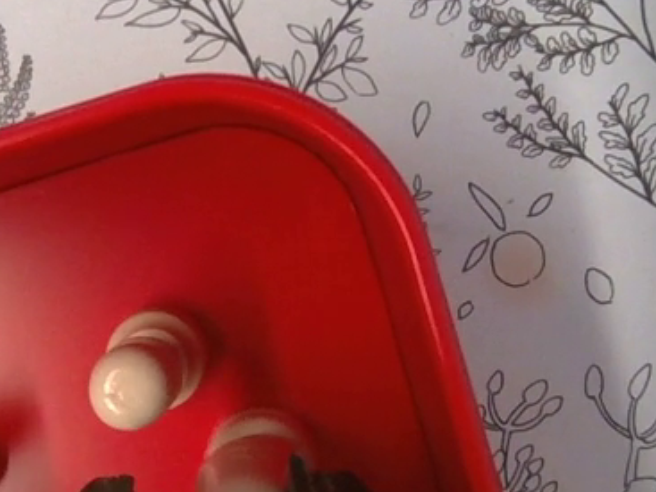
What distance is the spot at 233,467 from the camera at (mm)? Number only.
94
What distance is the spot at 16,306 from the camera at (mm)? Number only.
119
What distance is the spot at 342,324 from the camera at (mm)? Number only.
123
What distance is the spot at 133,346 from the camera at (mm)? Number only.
101
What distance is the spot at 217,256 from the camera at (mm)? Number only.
121
